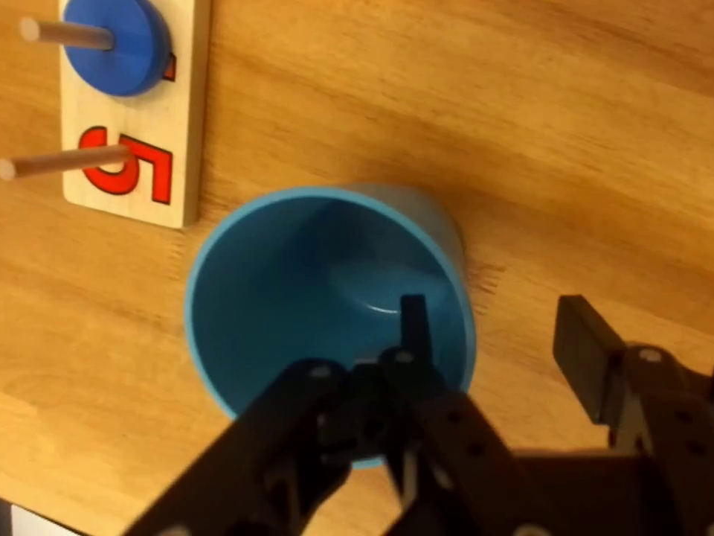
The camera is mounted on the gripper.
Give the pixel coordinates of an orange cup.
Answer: This photo doesn't show any orange cup.
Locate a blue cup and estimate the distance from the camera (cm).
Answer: (311, 291), 21.1 centimetres
